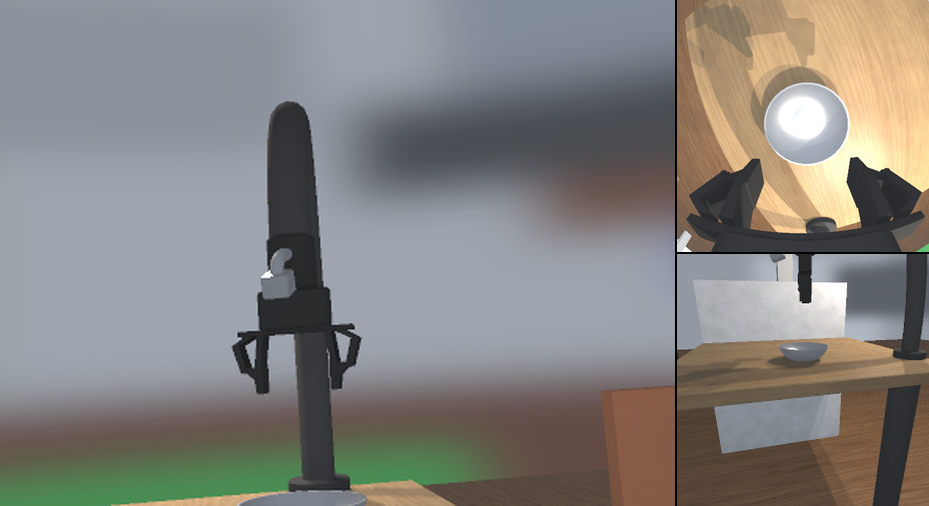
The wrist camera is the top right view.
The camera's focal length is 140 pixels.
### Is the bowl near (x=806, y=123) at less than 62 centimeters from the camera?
yes

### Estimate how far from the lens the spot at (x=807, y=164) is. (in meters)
0.241

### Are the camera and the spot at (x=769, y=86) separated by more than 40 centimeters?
no

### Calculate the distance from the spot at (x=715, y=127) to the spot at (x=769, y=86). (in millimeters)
152

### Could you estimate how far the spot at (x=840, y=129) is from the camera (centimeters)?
24.1

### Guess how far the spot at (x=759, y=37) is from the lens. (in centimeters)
22.1

